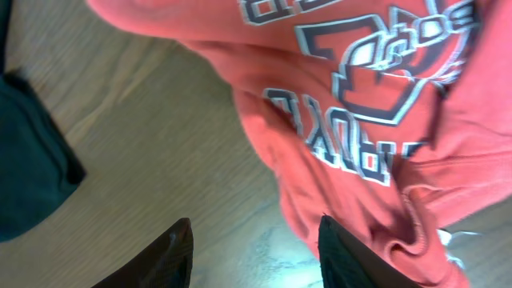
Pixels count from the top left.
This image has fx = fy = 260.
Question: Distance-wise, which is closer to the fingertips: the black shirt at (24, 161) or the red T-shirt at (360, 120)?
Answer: The red T-shirt.

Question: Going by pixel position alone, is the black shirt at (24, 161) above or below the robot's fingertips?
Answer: Above.

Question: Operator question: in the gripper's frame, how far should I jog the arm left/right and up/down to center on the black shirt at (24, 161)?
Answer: Left 10.0 inches and down 2.6 inches.

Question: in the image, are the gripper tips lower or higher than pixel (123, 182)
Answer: Lower.

